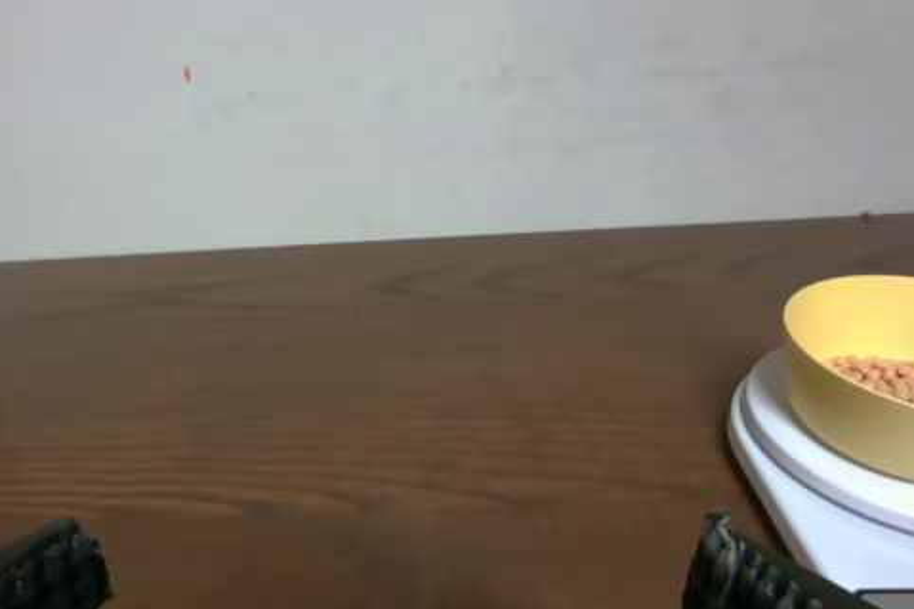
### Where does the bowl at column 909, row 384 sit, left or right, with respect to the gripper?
Right

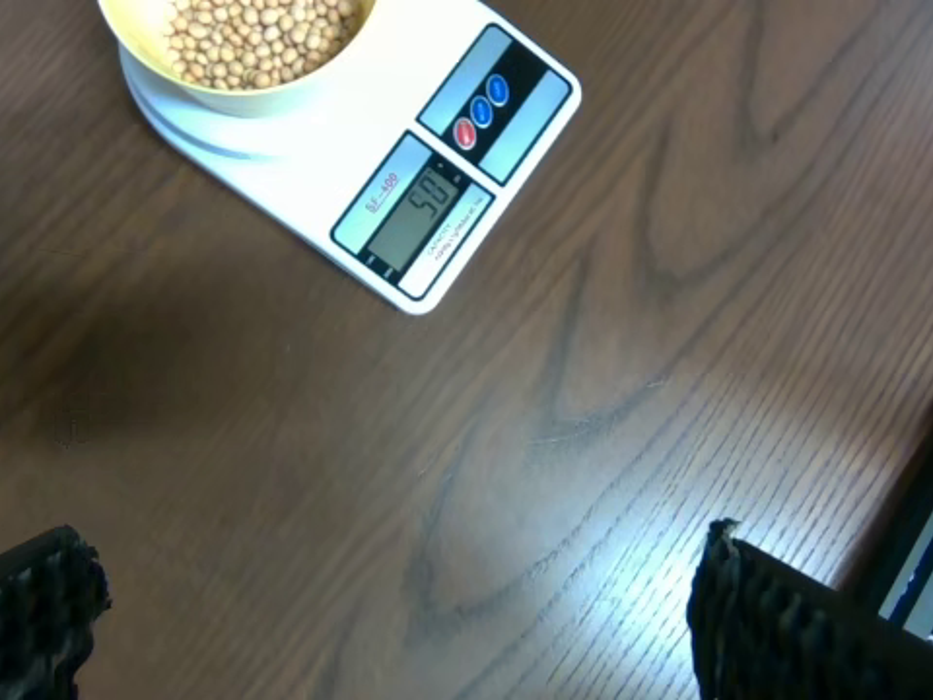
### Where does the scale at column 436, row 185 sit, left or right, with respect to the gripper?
Right

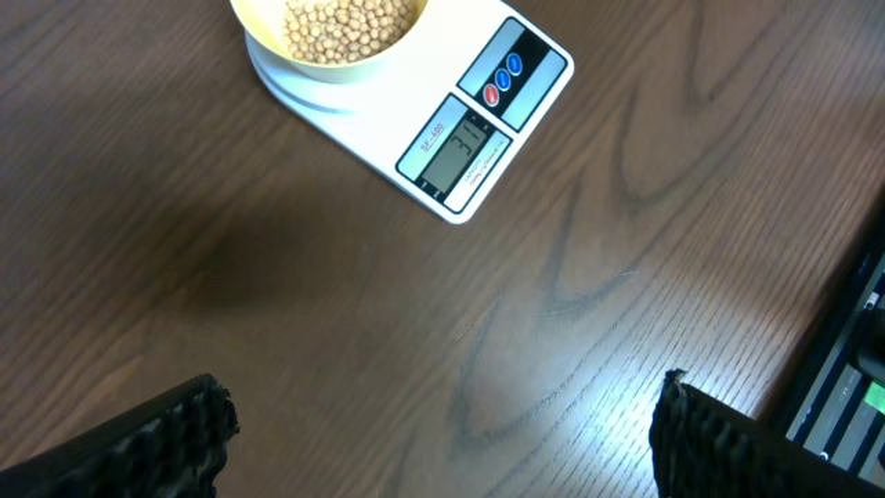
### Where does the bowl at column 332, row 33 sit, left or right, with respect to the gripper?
Left

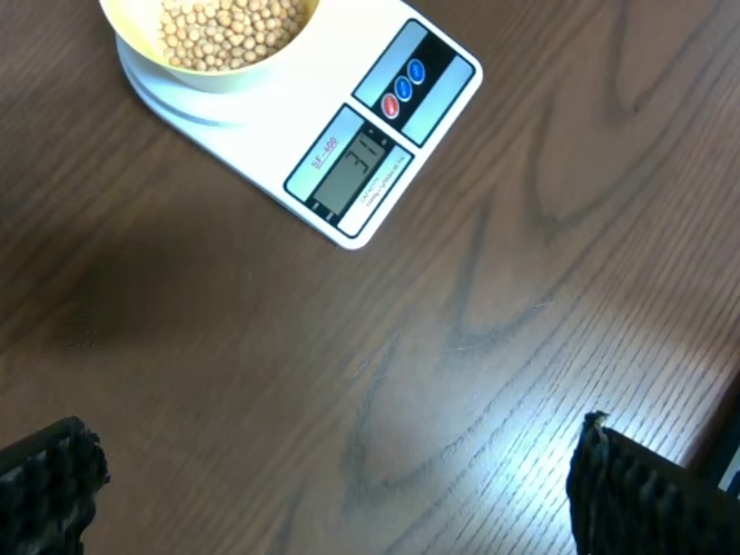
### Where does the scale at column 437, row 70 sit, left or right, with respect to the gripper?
Right

